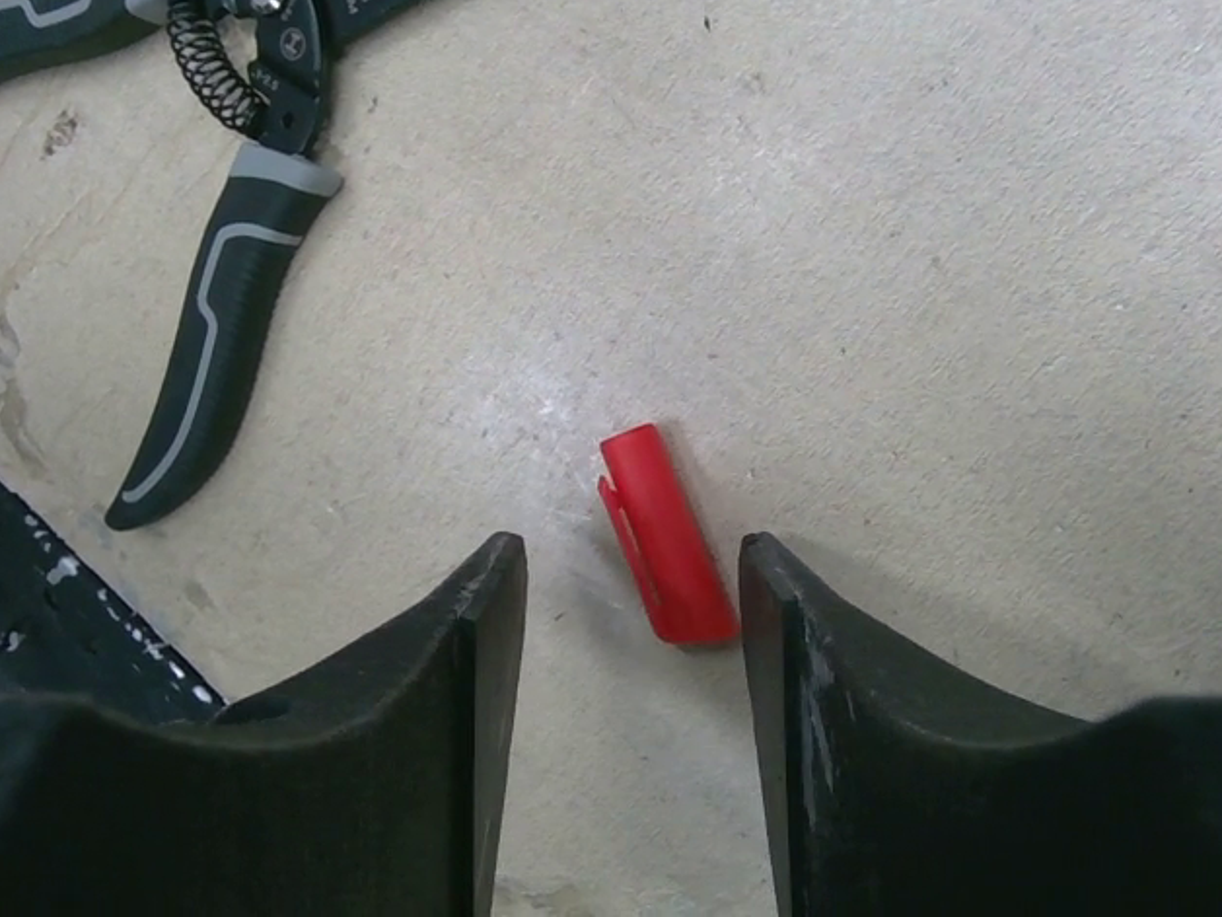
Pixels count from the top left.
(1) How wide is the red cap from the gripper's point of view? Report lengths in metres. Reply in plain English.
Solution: For the red cap, the width is 0.015 metres.
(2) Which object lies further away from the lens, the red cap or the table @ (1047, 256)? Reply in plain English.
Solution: Comparing the table and the red cap, the more distant object is the red cap.
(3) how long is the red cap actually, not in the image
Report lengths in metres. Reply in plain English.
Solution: The estimate for the length of the red cap is 0.042 metres.
